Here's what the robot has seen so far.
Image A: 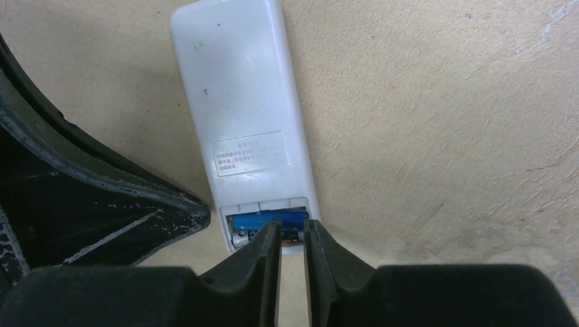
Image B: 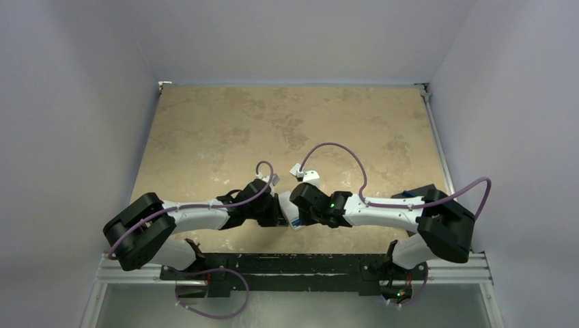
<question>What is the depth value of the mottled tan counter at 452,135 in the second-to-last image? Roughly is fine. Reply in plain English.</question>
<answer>Somewhere near 15 centimetres.</answer>
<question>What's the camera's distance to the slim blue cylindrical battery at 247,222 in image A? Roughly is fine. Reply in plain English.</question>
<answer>Depth: 17 centimetres.</answer>
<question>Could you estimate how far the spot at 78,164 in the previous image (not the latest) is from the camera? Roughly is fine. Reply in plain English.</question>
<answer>Close to 10 centimetres.</answer>
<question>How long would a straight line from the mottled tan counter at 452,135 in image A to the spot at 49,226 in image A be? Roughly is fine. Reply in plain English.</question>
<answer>The distance is about 18 centimetres.</answer>
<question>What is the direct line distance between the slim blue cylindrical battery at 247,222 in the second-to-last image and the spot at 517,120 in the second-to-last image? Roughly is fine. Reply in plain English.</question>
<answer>Approximately 14 centimetres.</answer>
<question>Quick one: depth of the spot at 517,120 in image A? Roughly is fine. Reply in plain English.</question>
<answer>It's 14 centimetres away.</answer>
